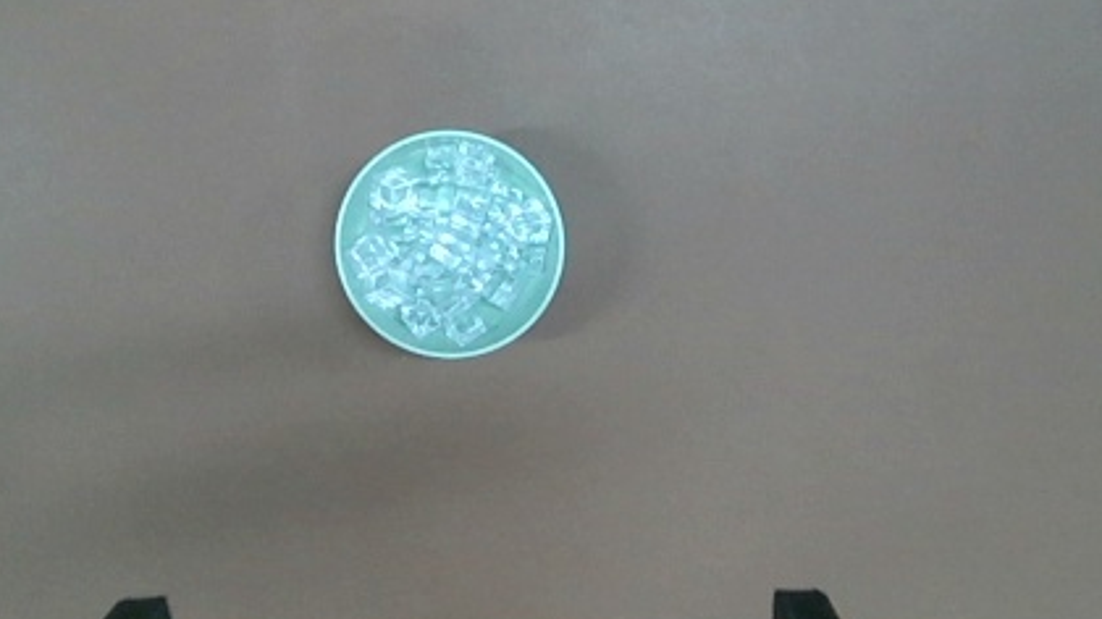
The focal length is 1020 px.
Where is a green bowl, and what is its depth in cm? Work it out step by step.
Location: (449, 226)
Edges: (449, 132), (449, 358)
Size in the image = 358 − 132 = 226 px
Actual size ≈ 13.5 cm
Distance from the camera = focal length × actual size / size in the image = 1020 × 13.5 / 226 = 60.9 cm
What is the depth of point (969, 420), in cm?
65.7
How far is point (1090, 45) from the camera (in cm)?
63.1
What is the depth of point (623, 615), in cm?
67.3
